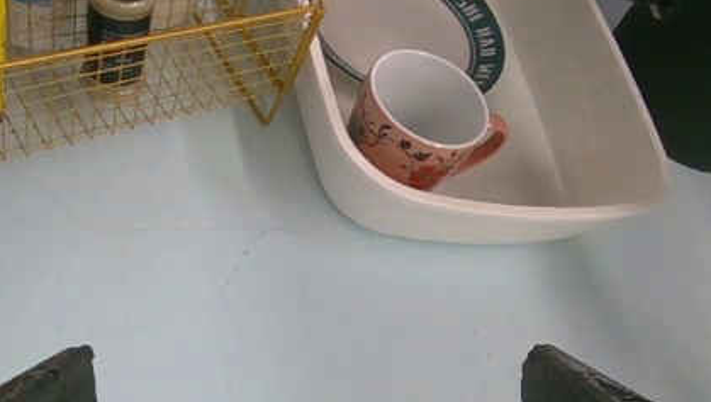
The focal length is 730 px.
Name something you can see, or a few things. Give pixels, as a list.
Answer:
- mug (423, 116)

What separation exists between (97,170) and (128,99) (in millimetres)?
50

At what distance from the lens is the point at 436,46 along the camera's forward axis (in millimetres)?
655

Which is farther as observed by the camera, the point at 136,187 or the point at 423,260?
the point at 423,260

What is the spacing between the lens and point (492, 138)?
511mm

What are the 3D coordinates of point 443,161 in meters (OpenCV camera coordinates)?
(0.053, -0.023, 0.453)

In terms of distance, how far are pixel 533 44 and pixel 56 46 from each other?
0.419 meters

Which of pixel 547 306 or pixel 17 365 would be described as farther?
pixel 547 306

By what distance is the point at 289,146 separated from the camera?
540 mm

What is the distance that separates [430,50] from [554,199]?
0.546 feet

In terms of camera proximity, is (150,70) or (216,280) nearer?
(216,280)

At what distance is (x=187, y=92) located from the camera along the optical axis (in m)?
0.532

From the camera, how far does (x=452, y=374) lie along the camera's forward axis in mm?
479

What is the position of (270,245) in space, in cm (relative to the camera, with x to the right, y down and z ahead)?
(-5.7, 3.0, 48.6)

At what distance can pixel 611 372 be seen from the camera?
530 millimetres

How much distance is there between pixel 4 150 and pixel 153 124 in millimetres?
100

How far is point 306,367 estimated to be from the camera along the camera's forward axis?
0.444 meters

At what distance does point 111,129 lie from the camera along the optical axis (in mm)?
490
